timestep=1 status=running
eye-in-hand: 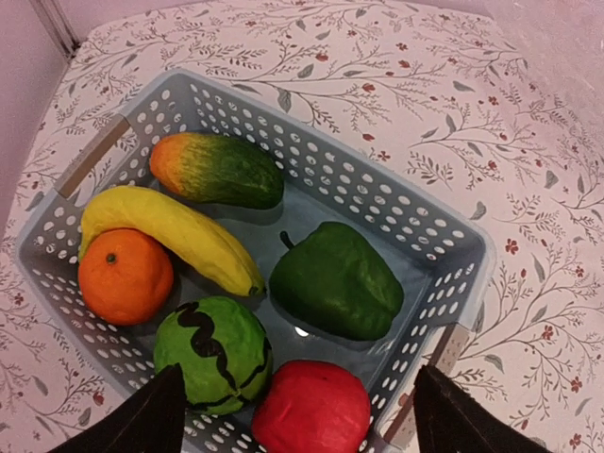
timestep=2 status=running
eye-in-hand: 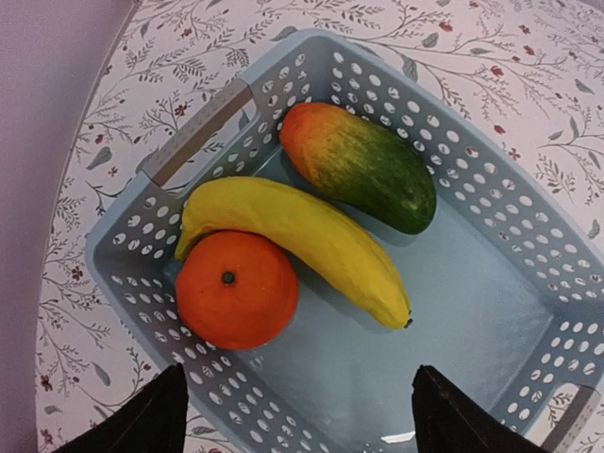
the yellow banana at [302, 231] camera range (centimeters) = 17.1
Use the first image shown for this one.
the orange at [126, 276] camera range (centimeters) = 19.2
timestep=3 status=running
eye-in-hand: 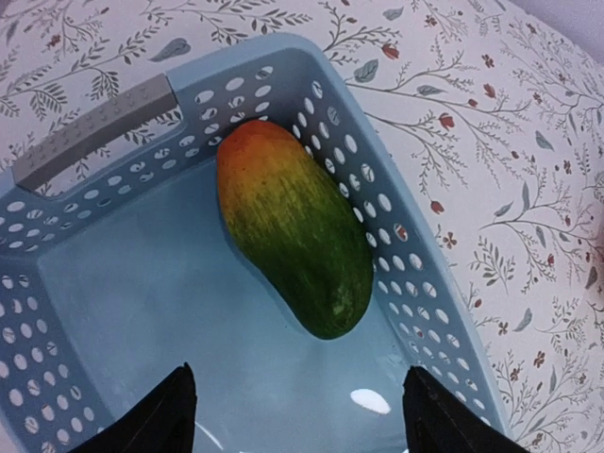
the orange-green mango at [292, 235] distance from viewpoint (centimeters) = 14.3
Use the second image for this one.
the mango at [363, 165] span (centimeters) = 11.2
